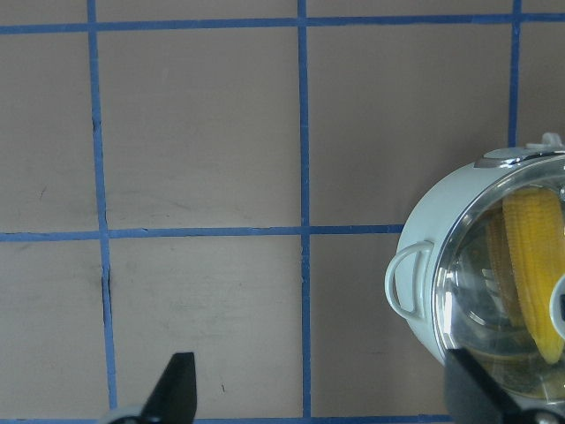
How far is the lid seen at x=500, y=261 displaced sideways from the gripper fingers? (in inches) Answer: right by 8.8
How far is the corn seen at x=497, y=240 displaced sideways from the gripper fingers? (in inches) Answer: right by 8.5
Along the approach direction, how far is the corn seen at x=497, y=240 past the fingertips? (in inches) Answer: 11.0
